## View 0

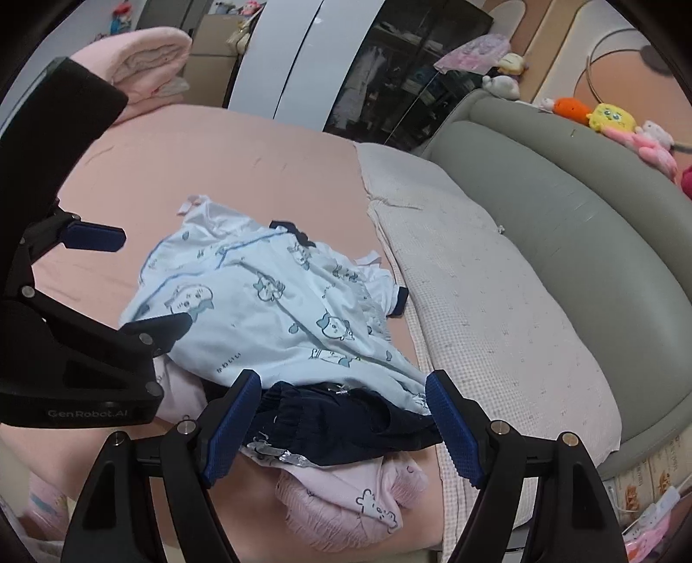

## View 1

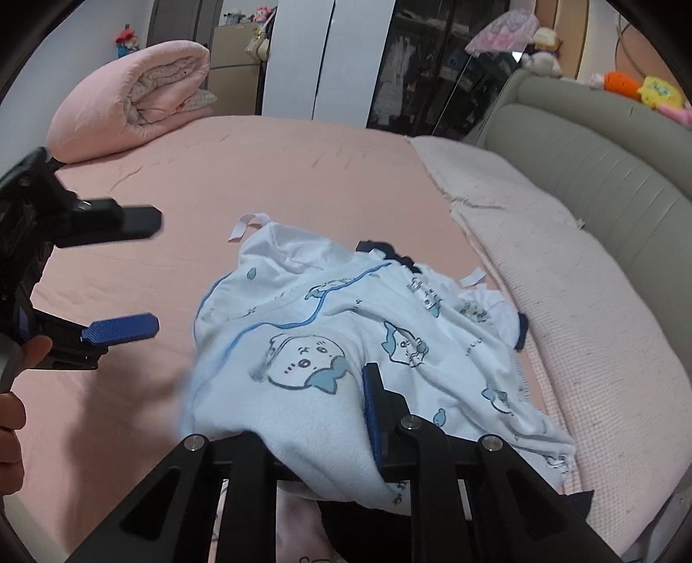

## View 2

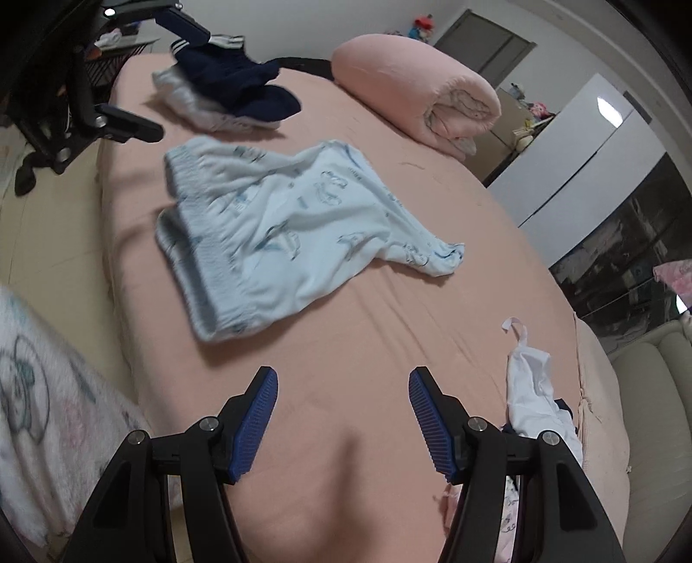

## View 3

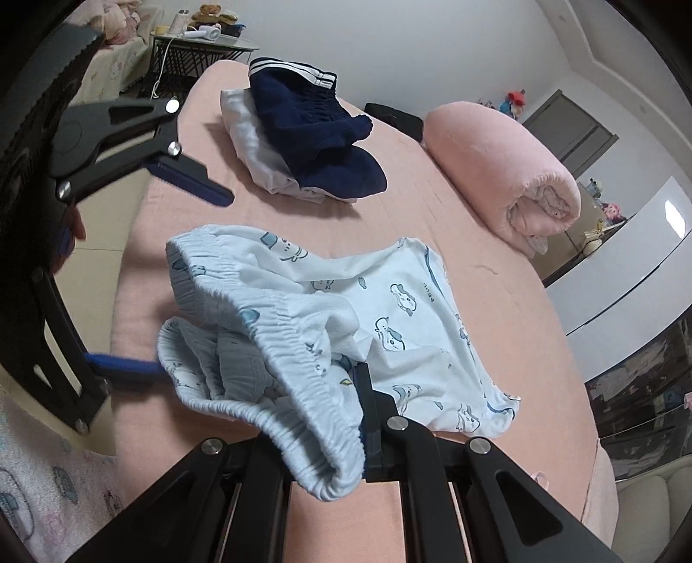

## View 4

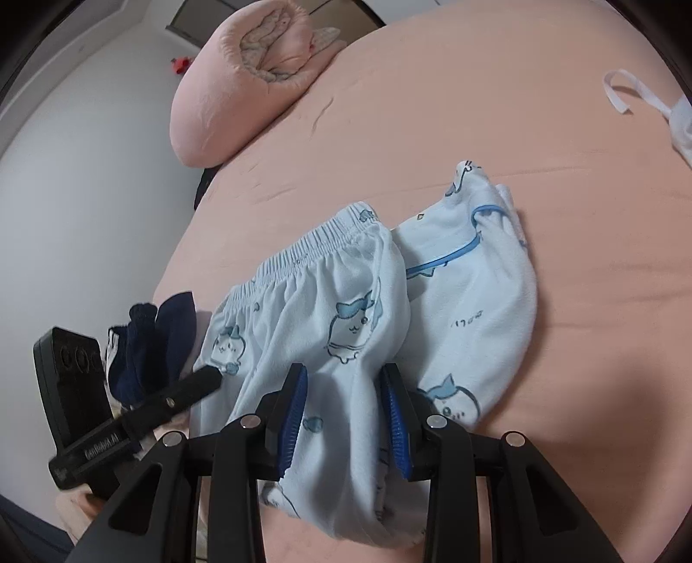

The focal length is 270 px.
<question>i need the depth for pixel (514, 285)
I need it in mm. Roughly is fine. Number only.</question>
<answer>88</answer>
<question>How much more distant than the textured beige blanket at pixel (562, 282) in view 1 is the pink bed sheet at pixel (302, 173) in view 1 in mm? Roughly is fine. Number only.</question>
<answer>179</answer>
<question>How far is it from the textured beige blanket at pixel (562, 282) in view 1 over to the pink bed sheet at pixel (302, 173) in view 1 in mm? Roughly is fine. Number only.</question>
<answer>518</answer>
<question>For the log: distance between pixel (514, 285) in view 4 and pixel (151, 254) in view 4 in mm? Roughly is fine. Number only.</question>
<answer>1900</answer>
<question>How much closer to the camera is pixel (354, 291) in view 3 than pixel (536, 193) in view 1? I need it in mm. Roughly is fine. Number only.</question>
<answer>352</answer>
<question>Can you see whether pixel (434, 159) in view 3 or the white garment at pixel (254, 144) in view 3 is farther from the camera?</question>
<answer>pixel (434, 159) in view 3</answer>
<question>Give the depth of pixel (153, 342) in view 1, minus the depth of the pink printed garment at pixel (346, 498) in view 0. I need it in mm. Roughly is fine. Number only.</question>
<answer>73</answer>
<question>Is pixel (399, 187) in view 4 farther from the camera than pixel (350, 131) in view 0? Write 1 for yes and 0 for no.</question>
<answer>0</answer>
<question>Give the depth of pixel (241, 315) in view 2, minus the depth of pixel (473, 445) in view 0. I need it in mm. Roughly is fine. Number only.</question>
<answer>58</answer>
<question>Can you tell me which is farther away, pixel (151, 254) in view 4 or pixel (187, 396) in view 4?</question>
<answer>pixel (151, 254) in view 4</answer>
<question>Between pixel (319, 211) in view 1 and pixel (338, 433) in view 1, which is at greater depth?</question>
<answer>pixel (319, 211) in view 1</answer>
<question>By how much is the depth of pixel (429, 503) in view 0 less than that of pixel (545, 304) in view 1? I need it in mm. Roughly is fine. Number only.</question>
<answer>90</answer>
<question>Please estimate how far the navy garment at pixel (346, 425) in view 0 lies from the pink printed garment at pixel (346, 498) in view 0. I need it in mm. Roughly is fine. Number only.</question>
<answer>46</answer>
